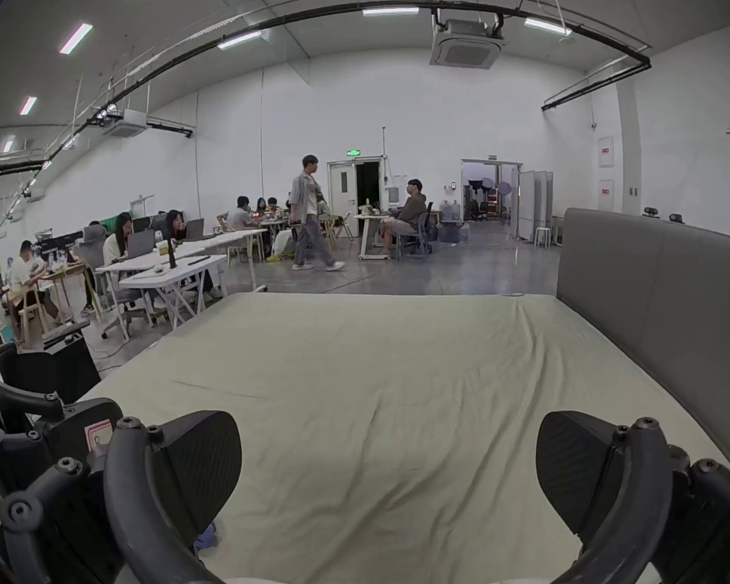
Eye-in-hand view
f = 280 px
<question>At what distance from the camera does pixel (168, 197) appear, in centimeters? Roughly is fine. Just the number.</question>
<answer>761</answer>
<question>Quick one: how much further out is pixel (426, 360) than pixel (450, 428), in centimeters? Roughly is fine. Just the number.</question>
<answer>30</answer>
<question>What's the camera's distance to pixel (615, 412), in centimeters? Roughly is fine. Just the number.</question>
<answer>49</answer>
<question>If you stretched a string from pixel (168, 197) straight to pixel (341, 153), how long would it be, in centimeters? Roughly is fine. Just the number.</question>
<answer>626</answer>
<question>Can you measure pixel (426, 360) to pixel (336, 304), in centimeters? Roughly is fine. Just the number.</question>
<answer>68</answer>
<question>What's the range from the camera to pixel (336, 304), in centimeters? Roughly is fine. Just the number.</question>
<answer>145</answer>
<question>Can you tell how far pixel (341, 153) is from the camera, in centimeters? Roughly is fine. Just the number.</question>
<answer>659</answer>
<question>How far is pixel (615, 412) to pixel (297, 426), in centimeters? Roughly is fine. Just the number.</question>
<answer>85</answer>
